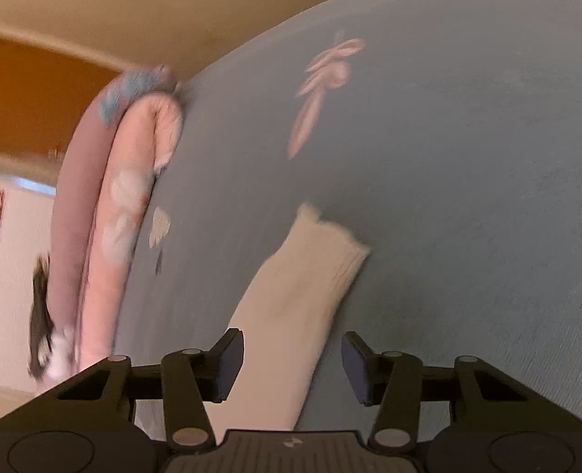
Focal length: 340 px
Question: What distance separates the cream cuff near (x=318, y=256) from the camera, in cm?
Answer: 21.6 cm

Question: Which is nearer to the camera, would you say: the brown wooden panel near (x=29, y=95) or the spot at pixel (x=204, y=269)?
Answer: the spot at pixel (x=204, y=269)

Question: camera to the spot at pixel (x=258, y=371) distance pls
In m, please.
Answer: 0.238 m

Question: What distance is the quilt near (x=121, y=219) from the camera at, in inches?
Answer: 25.5 in

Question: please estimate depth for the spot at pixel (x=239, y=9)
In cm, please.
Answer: 127.9 cm

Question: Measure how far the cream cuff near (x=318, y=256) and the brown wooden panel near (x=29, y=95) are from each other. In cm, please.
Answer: 279.5 cm

